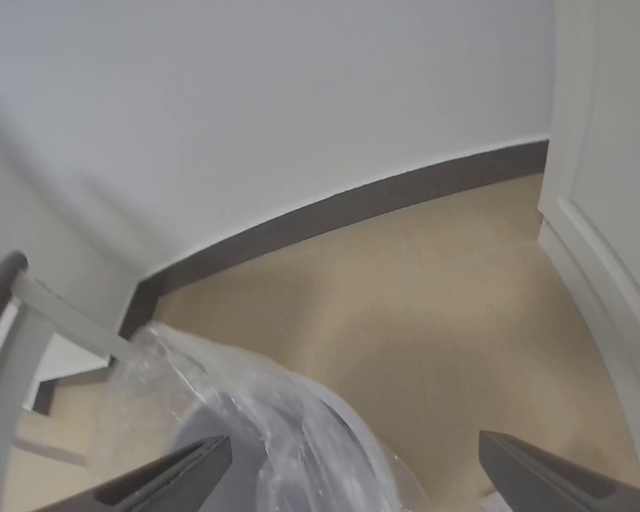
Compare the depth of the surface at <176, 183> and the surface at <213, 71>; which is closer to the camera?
surface at <213, 71>
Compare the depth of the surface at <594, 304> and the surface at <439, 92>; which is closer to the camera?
surface at <594, 304>
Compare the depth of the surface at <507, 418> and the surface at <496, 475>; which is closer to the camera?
surface at <496, 475>
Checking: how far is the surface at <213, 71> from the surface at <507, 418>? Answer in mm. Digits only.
721
